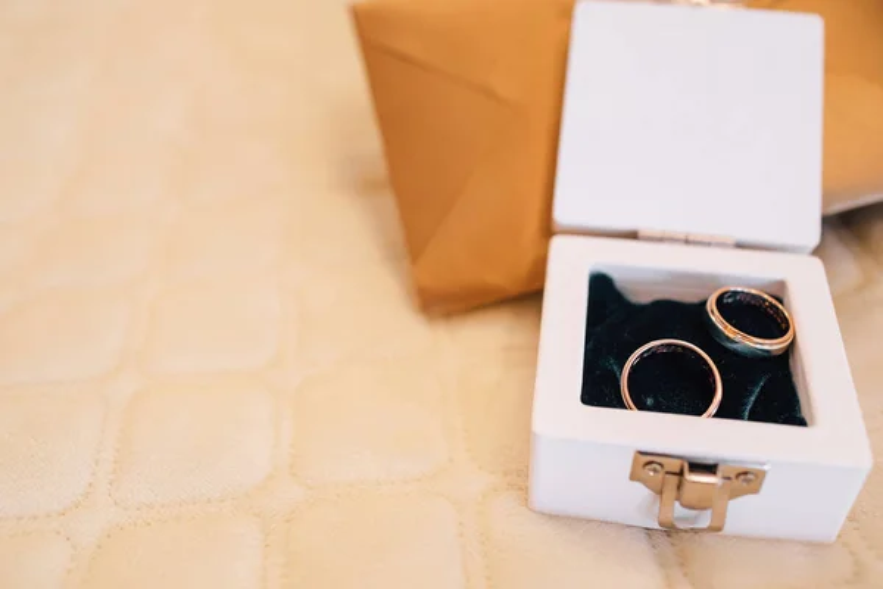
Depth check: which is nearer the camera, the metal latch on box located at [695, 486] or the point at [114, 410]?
That's the metal latch on box located at [695, 486].
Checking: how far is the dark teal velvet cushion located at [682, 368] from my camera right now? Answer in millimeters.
It's about 278 millimeters away.
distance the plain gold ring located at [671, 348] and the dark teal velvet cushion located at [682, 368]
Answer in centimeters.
Around 0.5 centimeters.
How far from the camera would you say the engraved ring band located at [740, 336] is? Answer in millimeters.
273 millimeters or so.
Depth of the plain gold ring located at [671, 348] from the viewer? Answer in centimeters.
Somewhere near 27.8 centimeters.
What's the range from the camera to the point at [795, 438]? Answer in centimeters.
Close to 24.9 centimeters.
